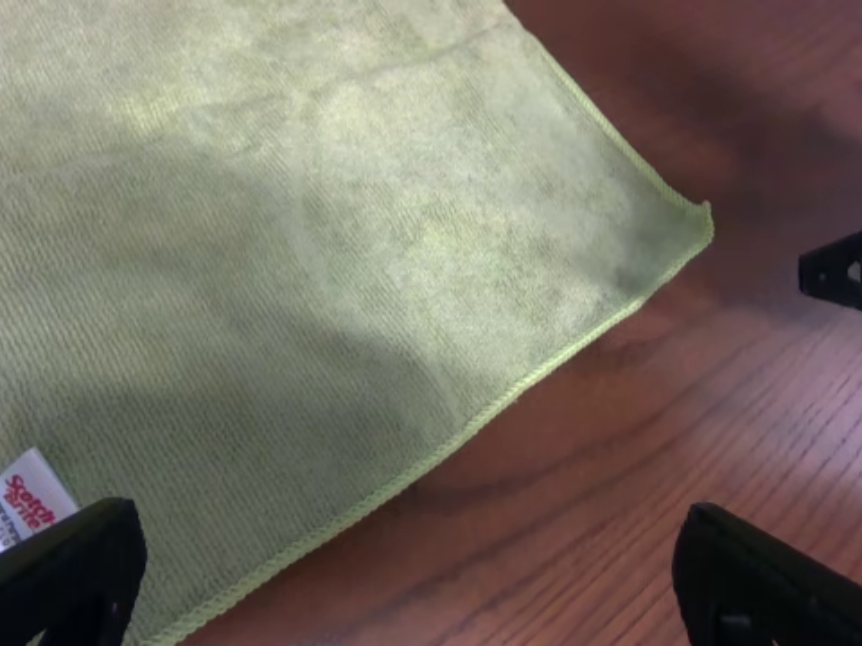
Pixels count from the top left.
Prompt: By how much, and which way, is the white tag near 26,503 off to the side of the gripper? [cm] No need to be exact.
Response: Left by 10 centimeters.

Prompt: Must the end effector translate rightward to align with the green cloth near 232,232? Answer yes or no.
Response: No.

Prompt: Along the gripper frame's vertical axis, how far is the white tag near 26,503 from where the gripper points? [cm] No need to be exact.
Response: Down by 3 centimeters.

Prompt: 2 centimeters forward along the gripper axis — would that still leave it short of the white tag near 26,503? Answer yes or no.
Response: Yes.

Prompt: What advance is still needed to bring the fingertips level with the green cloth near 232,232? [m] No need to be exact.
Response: 0.12 meters.

